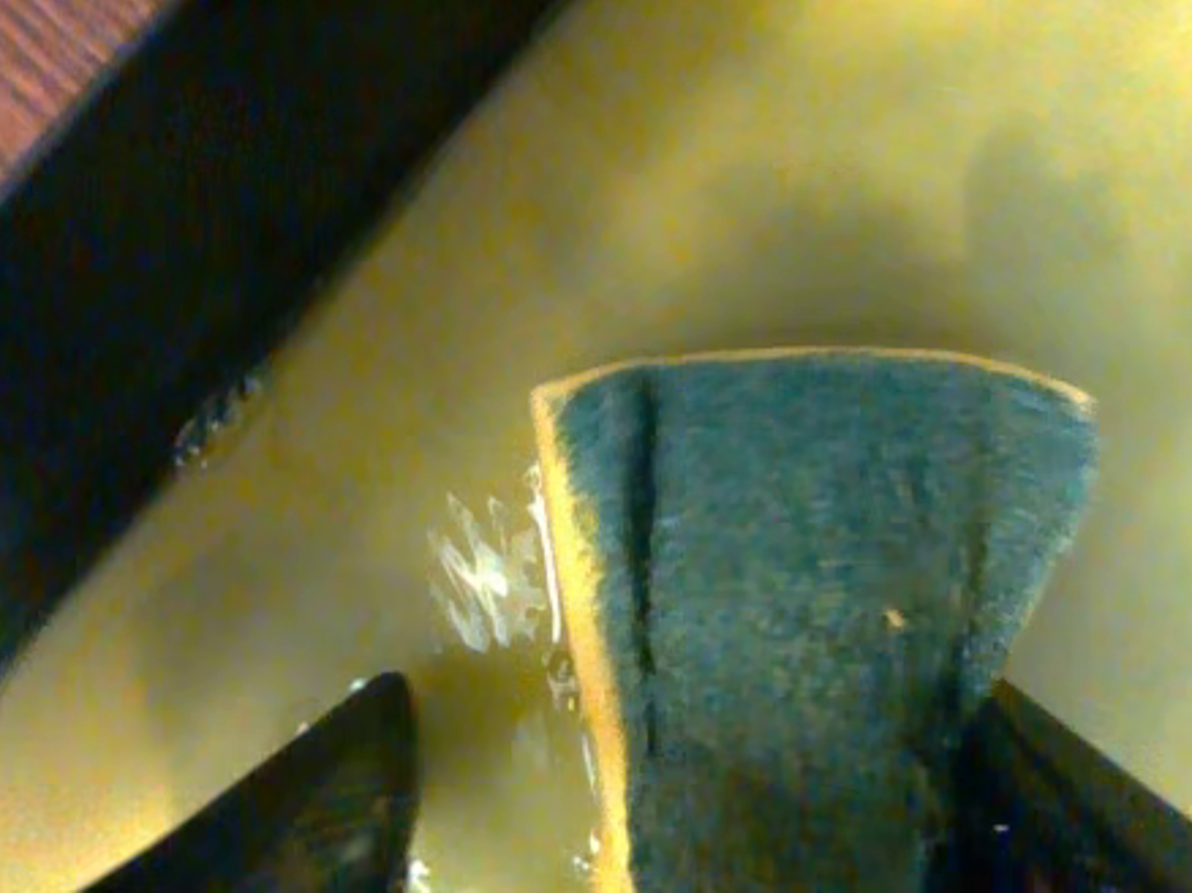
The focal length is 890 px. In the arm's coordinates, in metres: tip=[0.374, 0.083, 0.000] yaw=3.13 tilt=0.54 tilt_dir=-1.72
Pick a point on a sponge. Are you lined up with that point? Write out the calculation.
Sponge: at (815, 499)
Going straight down, the gripper lands at: (679, 718)
Gap right in the picture: about 0.012 m
Gap up in the picture: about 0.024 m
Picture right, in the arm's axes = (cos(yaw), sin(yaw)) = (cos(3.13), sin(3.13)) = (-1.000, 0.012)
Picture up, in the arm's axes = (-sin(yaw), cos(yaw)) = (-0.012, -1.000)
Move = gap right * picture right + gap up * picture up = 0.012 * (-1.000, 0.012) + 0.024 * (-0.012, -1.000) = (-0.012, -0.024) m
Target = tip + move = (0.374, 0.083) + (-0.012, -0.024) = (0.362, 0.059) m
Distance to move = sqrt((-0.012)^2 + (-0.024)^2) = 0.027 m
Lined up (within 0.02 m)? 0.027 >= 0.02, so no
